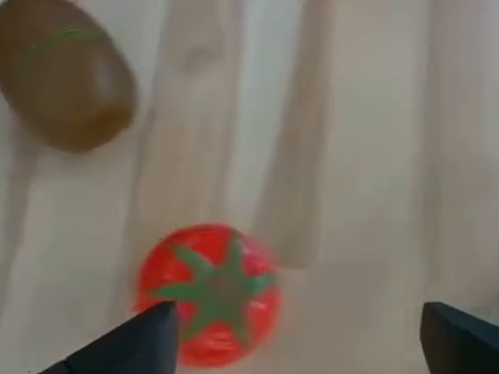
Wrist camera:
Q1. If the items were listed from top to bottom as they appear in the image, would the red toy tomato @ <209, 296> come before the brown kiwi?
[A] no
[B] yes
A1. [A] no

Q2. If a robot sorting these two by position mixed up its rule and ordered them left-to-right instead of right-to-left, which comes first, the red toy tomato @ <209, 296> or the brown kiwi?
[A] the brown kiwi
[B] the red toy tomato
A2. [A] the brown kiwi

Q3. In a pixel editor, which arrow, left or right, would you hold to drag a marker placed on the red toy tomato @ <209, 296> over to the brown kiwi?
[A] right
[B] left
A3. [B] left

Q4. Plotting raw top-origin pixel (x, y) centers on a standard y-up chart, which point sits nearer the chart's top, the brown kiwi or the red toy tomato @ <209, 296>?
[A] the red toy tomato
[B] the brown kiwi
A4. [A] the red toy tomato

